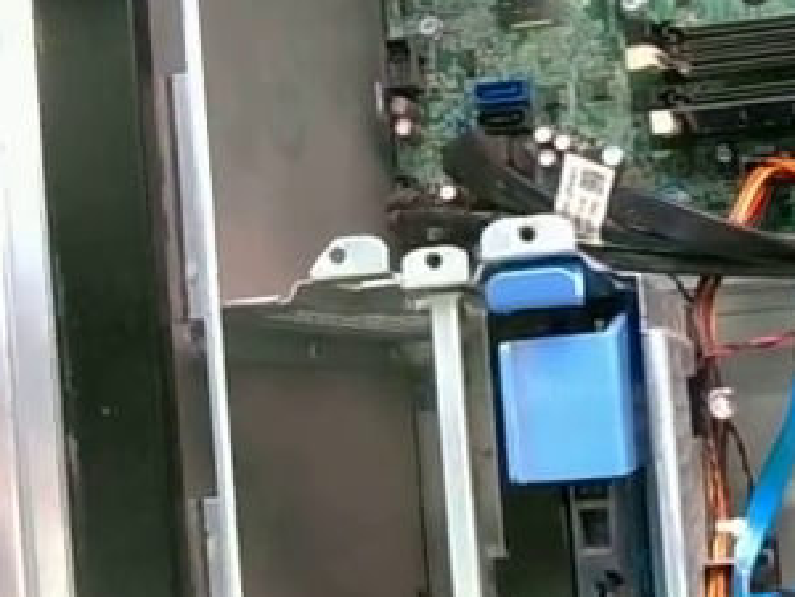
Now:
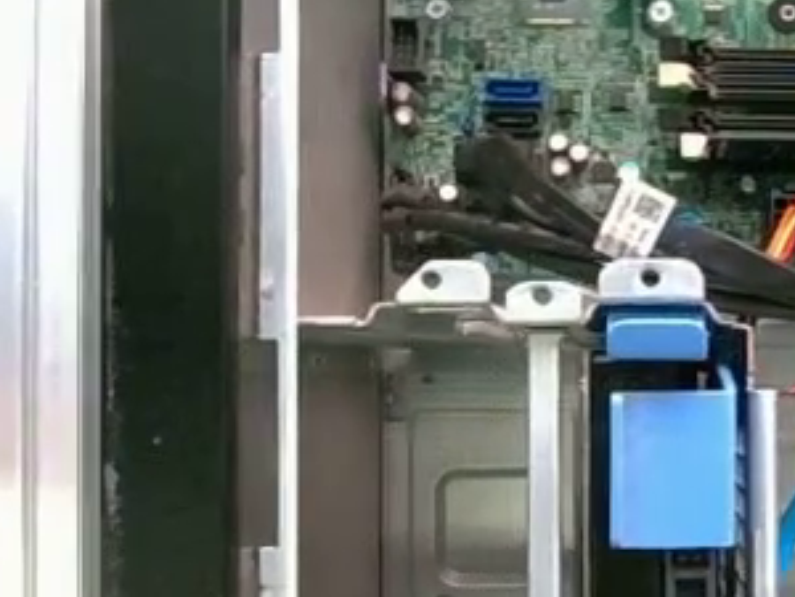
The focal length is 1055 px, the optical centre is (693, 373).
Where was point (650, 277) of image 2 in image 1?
[527, 234]
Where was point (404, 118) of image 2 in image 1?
[403, 129]
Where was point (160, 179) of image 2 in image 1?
[92, 191]
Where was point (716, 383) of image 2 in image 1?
[605, 327]
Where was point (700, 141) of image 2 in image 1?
[668, 117]
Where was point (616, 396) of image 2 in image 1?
[504, 345]
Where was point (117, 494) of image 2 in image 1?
[77, 459]
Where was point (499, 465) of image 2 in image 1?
hidden
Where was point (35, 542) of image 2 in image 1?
hidden
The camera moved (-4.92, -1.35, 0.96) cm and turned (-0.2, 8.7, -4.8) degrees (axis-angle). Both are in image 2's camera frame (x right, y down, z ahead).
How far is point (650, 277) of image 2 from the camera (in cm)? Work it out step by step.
Match in image 1: (527, 234)
Lens distortion: small
Corrected for the turn = (527, 234) rotated by (0.2, -8.7, 4.8) degrees = (371, 204)
Shift in x = 371 − 650 = -279 px
Pixels from centre = 371 − 693 = -322 px
Depth = (focal length × move right − pixels from centre × move ahead) ÷ shift = (1055 × (-4.92) − (-322) × 0.96) ÷ (-279) = (-5190.6 − (-309.12)) ÷ (-279) = -4881.48 ÷ (-279) = 17.5 cm
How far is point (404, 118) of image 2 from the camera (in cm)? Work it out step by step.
Match in image 1: (403, 129)
Lens distortion: small
Corrected for the turn = (403, 129) rotated by (0.2, -8.7, 4.8) degrees = (245, 80)
Shift in x = 245 − 404 = -159 px
Pixels from centre = 245 − 693 = -448 px
Depth = (focal length × move right − pixels from centre × move ahead) ÷ shift = (1055 × (-4.92) − (-448) × 0.96) ÷ (-159) = (-5190.6 − (-430.08)) ÷ (-159) = -4760.52 ÷ (-159) = 29.9 cm
